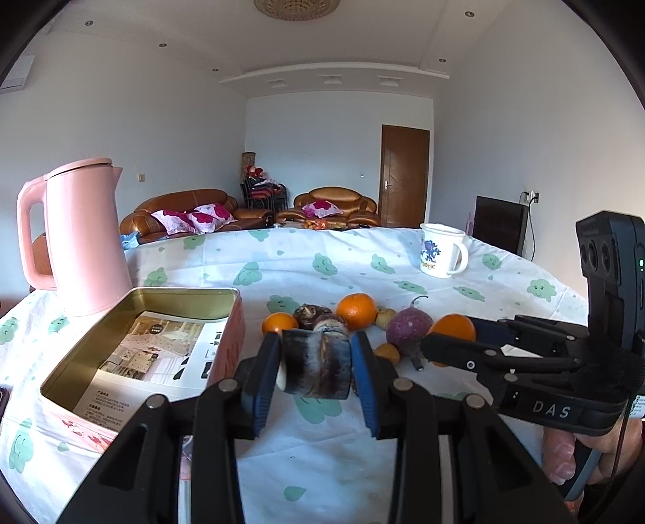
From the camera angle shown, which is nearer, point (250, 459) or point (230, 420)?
point (230, 420)

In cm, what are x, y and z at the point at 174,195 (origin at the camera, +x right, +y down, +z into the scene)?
(-173.3, -99.1, 256.4)

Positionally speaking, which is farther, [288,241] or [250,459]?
[288,241]

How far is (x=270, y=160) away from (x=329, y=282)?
452.8cm

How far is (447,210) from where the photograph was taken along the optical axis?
3.25m

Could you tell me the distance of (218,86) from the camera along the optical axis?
2983 millimetres

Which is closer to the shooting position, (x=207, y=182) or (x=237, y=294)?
(x=237, y=294)

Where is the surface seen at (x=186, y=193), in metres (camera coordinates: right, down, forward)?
(-1.670, -1.058, 2.739)

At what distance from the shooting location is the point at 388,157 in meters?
3.90

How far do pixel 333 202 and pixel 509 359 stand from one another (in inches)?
154.74

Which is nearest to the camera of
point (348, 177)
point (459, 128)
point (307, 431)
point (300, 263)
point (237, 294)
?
point (307, 431)

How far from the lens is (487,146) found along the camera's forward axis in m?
1.91

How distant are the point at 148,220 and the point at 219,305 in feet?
7.95

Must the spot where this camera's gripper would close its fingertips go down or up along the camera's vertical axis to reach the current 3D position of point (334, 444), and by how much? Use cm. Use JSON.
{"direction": "down", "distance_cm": 8.3}

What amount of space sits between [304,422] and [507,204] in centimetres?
182.2

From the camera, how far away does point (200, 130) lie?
2956 mm

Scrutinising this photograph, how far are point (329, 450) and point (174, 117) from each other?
12.112 feet

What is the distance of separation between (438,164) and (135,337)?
4441 mm

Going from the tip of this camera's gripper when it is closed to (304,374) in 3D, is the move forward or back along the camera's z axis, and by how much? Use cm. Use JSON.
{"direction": "back", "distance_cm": 2.0}

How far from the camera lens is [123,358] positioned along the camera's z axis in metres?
0.19

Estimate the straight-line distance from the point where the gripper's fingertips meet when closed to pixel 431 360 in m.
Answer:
0.08

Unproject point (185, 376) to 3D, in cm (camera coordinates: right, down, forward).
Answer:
(-12.0, 9.2, 19.0)

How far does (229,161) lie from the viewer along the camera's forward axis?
12.690ft

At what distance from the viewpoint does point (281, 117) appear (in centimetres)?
394.9

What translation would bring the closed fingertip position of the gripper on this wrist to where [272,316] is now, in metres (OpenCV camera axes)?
(-0.044, 0.007, 0.120)

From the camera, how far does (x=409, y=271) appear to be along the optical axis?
1.582 feet

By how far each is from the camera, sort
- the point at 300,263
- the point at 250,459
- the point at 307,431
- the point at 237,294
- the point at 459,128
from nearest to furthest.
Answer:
the point at 250,459
the point at 307,431
the point at 237,294
the point at 300,263
the point at 459,128
